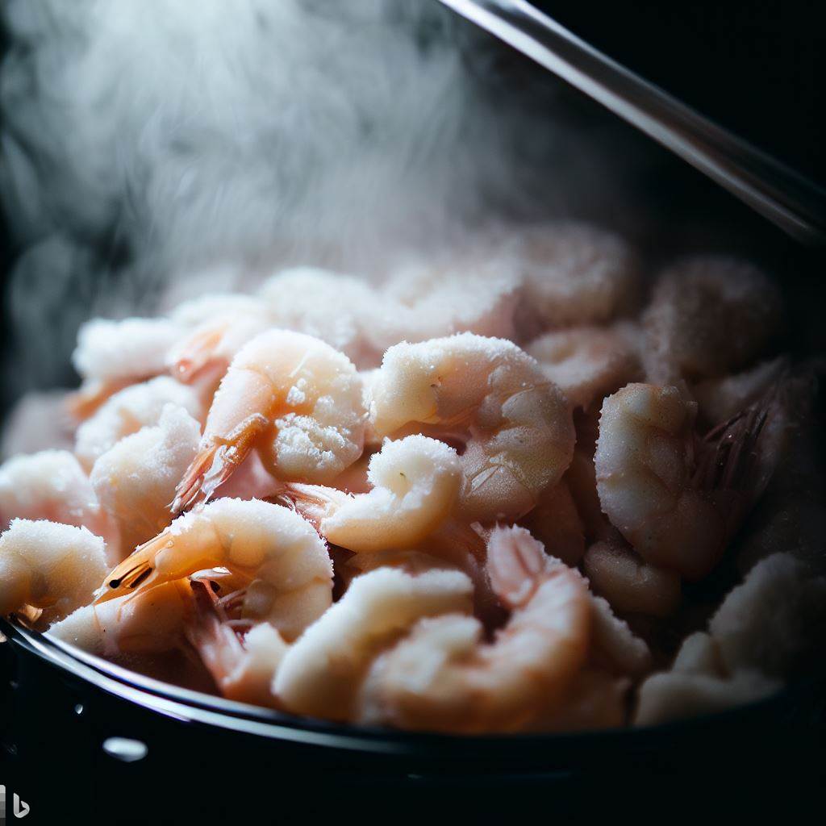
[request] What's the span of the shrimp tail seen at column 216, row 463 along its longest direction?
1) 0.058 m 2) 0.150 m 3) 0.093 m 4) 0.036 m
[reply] 4)
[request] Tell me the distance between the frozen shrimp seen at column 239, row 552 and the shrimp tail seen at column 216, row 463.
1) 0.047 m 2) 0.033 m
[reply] 2)
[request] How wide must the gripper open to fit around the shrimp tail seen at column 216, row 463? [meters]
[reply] 0.011 m
